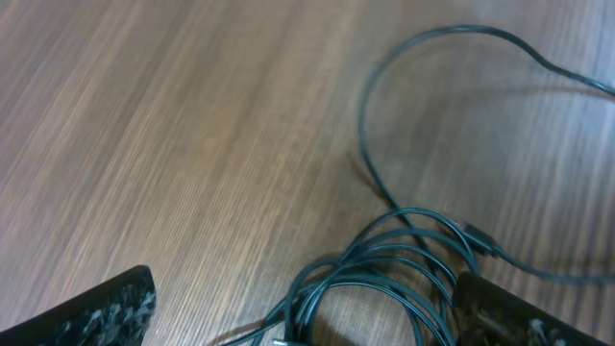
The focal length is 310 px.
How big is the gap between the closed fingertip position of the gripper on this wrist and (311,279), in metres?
0.105

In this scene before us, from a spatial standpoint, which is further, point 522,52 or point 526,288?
point 522,52

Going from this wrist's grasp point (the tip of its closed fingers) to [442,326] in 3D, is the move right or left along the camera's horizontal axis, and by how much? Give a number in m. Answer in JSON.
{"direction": "right", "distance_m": 0.074}

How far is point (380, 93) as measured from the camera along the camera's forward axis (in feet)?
0.725

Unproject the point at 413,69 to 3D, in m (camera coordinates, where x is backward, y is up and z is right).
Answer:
(-0.221, 0.074, 0.075)

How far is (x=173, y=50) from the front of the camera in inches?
10.71

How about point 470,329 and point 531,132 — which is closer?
point 470,329

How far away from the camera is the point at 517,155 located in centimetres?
19.1

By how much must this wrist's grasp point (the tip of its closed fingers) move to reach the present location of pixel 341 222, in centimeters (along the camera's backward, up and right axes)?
(-10.7, 0.2, 2.3)

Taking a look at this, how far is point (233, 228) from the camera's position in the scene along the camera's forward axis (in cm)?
21.5

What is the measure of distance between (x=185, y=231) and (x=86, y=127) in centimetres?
14.1

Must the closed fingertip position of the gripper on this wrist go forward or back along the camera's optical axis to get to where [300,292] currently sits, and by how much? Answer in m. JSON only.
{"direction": "forward", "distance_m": 0.094}

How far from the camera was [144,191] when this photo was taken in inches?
9.37

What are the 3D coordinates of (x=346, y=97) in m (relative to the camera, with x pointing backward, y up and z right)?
(-0.225, 0.055, 0.028)

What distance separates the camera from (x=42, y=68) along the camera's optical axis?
0.300 metres

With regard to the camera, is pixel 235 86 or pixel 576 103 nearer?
pixel 576 103

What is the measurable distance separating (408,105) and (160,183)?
0.628ft

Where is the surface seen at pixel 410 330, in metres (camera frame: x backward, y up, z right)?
(-0.177, -0.090, 0.059)

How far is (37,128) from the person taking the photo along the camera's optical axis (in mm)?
280

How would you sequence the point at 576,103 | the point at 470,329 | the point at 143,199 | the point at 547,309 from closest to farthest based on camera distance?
the point at 470,329 < the point at 547,309 < the point at 576,103 < the point at 143,199

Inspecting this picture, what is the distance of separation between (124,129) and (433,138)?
9.57 inches

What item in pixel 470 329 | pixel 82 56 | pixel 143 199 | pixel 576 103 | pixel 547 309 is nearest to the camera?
pixel 470 329

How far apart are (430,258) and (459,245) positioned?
0.060 feet

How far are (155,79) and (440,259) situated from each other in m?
0.262

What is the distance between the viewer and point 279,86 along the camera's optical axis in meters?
0.240

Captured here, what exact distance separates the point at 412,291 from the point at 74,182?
271 mm

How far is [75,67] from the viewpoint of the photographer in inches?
11.46
